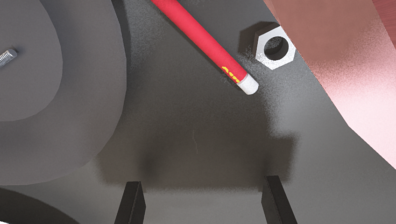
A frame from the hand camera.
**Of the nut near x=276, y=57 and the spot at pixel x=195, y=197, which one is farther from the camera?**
The spot at pixel x=195, y=197

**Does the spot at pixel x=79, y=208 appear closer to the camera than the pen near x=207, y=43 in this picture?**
No

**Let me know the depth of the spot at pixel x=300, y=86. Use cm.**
12.2 cm

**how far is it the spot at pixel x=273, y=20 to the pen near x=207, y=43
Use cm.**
3.0 cm

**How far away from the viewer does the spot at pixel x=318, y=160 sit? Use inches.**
5.7 in

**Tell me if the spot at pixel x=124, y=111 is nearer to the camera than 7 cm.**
No

